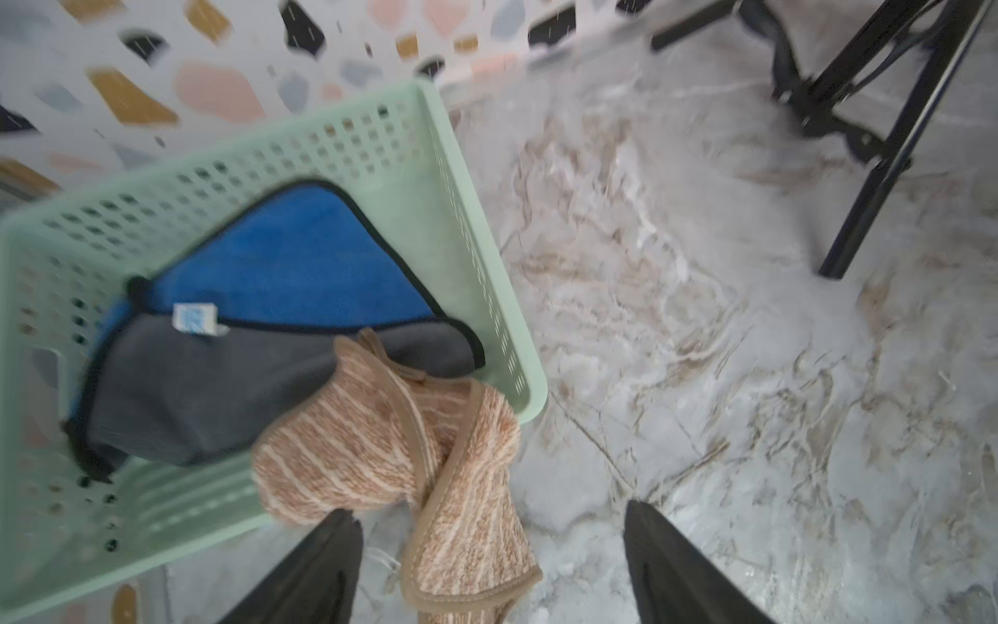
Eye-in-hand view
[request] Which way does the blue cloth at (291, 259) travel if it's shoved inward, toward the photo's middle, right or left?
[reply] right
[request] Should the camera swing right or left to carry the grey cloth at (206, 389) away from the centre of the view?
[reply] right
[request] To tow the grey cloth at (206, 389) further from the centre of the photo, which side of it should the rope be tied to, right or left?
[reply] left
